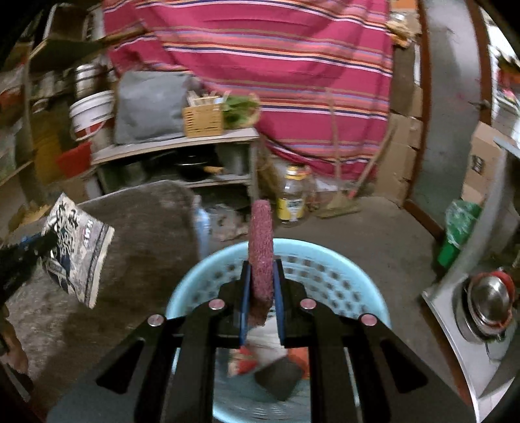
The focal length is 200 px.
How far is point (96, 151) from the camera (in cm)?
77.2
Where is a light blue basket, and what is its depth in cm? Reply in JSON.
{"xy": [331, 279], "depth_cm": 27.3}
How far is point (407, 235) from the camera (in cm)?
103.4
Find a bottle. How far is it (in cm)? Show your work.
Location: (291, 201)
Opposite edges: (290, 225), (293, 165)
Apparent span = √((293 - 290)² + (225 - 165)²) = 60 px
Real span ≈ 33.8 cm
Distance = focal length · real span / apparent span = 200 · 33.8 / 60 = 112.7 cm
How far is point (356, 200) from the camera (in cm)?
135.5
